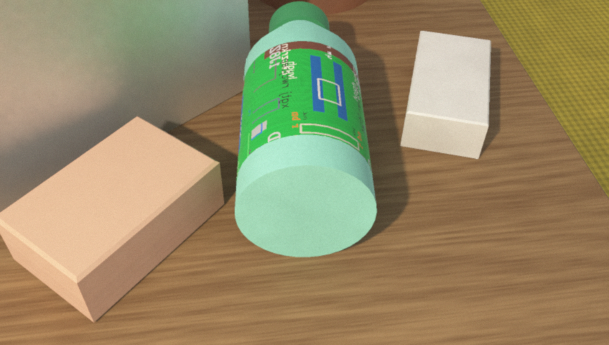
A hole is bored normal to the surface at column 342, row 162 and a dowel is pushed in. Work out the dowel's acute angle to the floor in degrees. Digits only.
60

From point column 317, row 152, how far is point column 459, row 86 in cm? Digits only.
10.5

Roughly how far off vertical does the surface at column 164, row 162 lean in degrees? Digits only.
90

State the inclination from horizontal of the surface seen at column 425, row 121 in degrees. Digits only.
90

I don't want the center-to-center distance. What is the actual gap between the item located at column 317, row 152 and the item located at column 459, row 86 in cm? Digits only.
2.1

